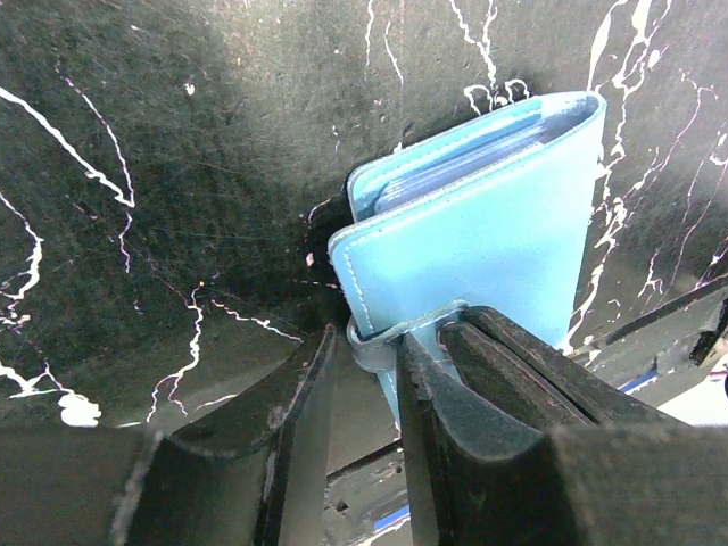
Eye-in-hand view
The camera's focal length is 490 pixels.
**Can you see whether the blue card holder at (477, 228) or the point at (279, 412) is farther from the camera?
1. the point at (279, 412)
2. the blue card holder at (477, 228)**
2.

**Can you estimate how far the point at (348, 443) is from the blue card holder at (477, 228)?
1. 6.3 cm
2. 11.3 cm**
2.

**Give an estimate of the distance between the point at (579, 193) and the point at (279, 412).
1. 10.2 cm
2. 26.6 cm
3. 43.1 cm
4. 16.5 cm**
1.

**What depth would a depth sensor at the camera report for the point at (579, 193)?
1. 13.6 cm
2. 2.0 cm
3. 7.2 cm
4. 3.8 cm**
1.

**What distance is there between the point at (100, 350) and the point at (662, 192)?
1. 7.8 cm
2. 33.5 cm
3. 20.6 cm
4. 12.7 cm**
3.

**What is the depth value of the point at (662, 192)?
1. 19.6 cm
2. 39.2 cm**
1.

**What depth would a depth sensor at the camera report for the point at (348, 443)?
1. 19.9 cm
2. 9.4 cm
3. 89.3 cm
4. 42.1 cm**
1.

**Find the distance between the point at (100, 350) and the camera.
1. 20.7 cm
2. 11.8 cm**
2.

